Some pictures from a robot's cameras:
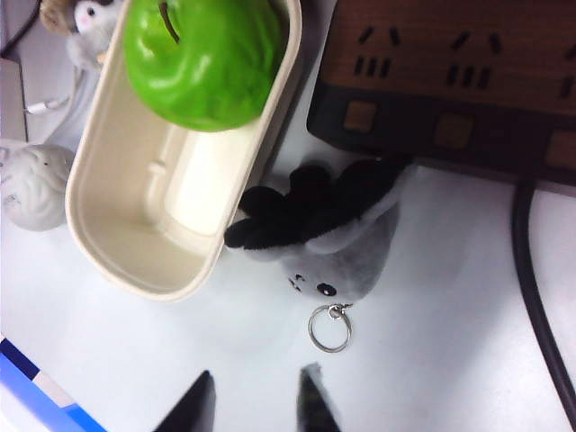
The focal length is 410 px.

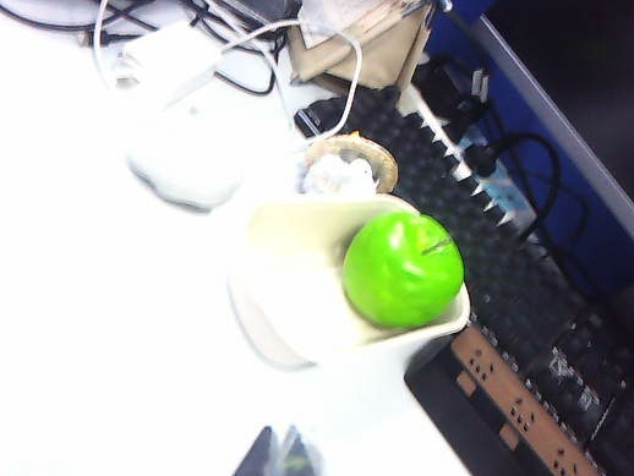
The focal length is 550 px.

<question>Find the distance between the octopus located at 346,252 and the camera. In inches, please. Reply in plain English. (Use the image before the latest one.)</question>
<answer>The depth is 6.8 inches.</answer>
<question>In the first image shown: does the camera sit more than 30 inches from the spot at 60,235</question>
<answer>Nope.</answer>
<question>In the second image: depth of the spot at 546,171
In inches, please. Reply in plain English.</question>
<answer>The spot at 546,171 sits about 23.8 inches away.</answer>
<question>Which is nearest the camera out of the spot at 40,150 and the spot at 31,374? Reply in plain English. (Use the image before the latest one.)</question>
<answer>The spot at 40,150 is closest.</answer>
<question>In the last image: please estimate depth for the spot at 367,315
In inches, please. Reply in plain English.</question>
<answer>Roughly 15.4 inches.</answer>
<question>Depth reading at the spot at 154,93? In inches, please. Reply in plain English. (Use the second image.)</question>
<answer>15.7 inches, roughly.</answer>
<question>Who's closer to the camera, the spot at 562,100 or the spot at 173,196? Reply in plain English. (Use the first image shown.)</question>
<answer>That's the spot at 562,100.</answer>
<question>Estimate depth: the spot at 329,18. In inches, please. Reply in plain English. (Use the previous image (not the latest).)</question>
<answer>The depth is 9.1 inches.</answer>
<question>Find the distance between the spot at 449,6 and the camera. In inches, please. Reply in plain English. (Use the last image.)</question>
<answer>That's 18.4 inches.</answer>
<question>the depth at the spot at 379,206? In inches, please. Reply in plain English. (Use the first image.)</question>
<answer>The depth is 6.6 inches.</answer>
